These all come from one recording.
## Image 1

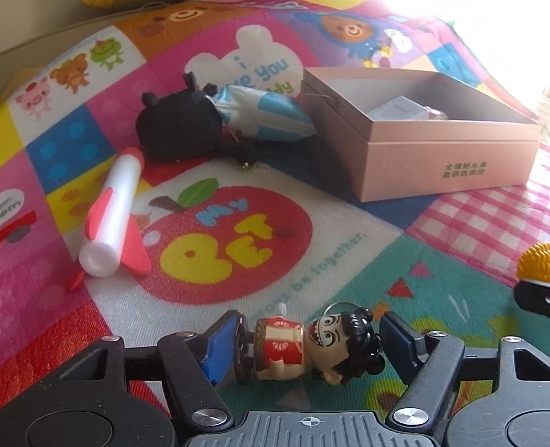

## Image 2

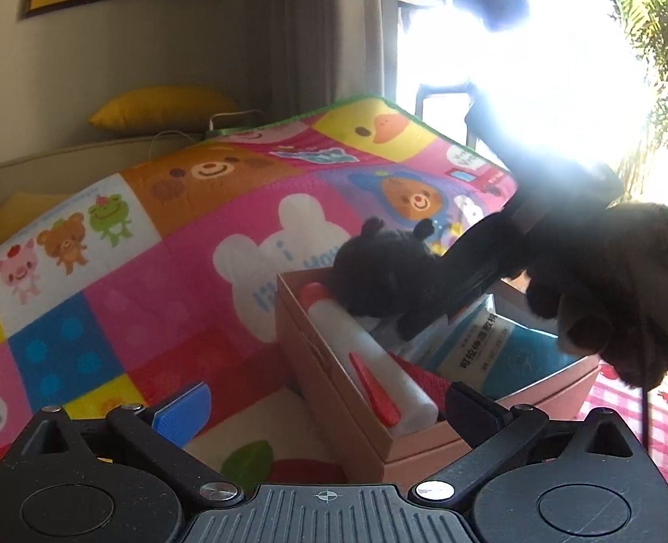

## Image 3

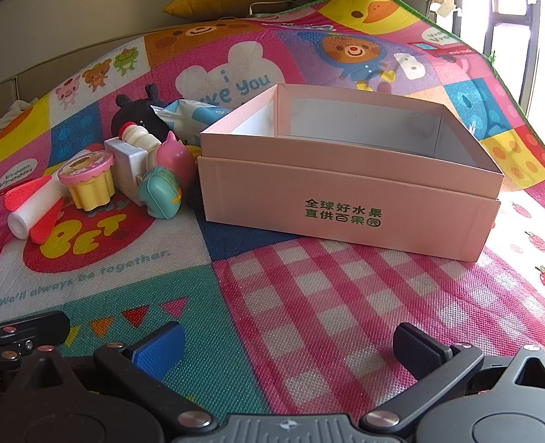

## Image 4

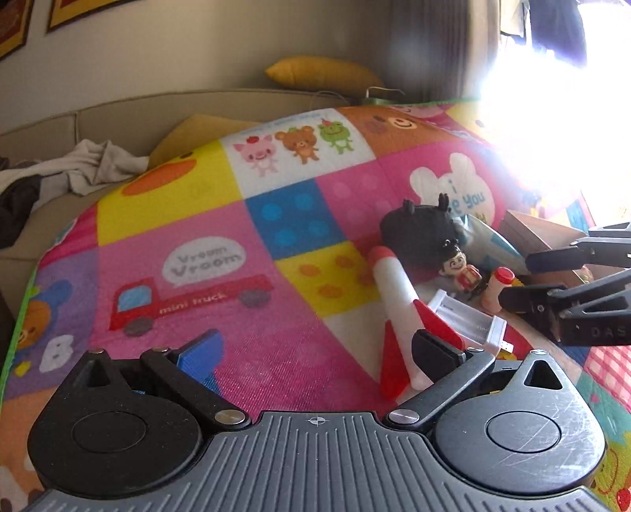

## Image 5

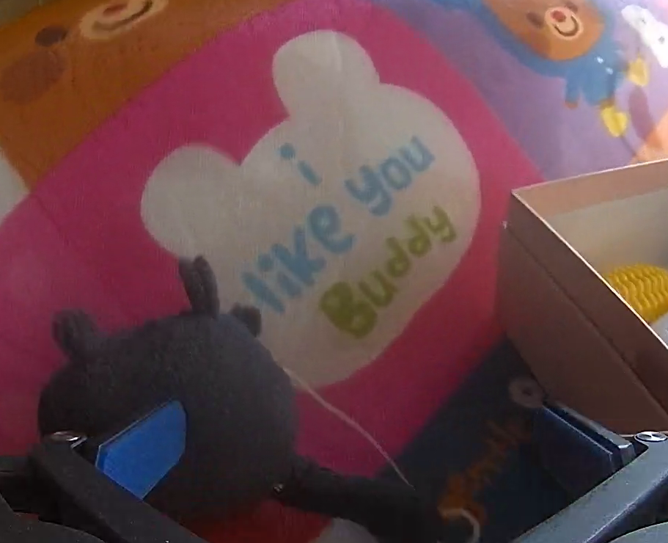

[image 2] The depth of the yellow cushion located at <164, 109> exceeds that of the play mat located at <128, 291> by 49 cm.
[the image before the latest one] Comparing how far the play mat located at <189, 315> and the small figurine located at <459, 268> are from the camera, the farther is the small figurine.
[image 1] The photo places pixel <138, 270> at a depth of 20 cm.
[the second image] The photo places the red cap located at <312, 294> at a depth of 28 cm.
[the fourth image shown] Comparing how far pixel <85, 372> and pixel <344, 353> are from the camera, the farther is pixel <344, 353>.
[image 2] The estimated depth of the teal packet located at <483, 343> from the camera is 25 cm.
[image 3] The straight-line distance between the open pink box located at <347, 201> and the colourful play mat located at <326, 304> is 7 cm.
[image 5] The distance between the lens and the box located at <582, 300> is 17 cm.
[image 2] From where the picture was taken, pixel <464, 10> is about 140 cm away.
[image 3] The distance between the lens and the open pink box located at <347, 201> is 20 cm.
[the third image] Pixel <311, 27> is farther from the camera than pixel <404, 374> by 43 cm.
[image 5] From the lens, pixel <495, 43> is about 27 cm away.
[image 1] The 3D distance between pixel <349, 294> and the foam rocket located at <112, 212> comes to 16 cm.
